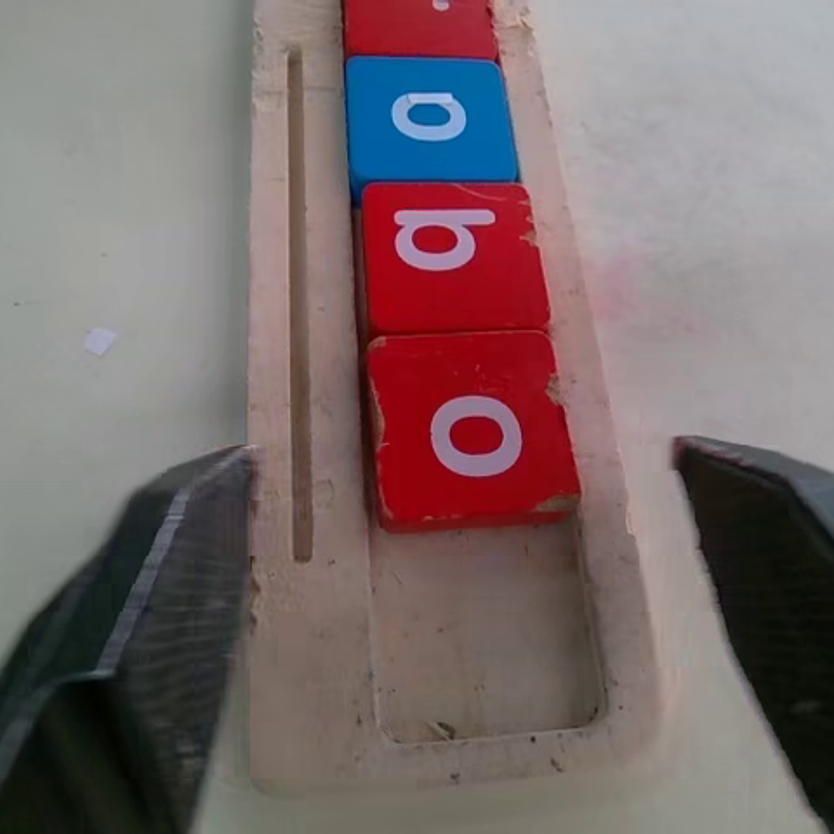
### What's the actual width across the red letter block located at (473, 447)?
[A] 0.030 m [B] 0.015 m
[A]

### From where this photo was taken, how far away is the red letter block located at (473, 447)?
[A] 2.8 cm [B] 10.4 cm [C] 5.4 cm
[B]

